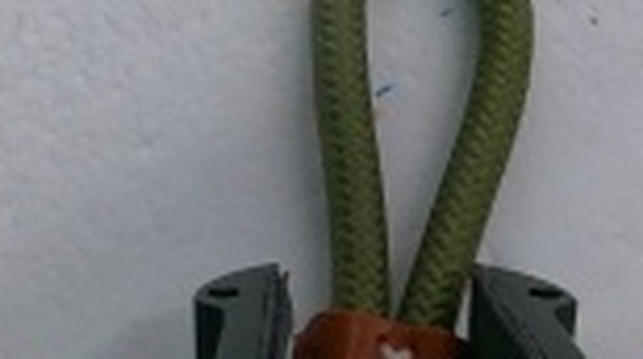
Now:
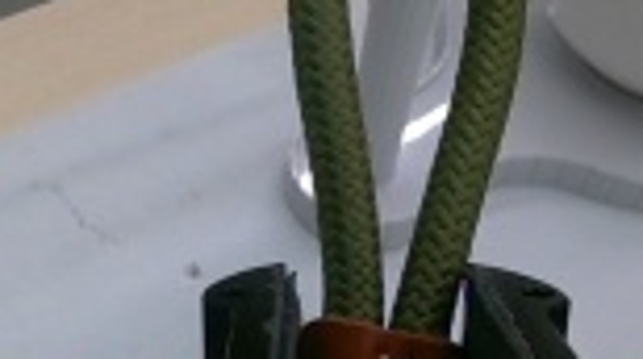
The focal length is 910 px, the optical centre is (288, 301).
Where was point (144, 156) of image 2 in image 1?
out of view
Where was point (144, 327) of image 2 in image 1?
out of view
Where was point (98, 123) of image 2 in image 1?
out of view
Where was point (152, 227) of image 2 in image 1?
out of view
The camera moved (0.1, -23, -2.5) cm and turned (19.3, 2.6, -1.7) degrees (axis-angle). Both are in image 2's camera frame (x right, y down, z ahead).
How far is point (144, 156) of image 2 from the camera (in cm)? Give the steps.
Same point in image 1: out of view, so can't triangulate
Estimated depth ≈ 34.2 cm
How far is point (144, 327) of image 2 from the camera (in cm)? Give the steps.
Same point in image 1: out of view, so can't triangulate
Estimated depth ≈ 30.2 cm
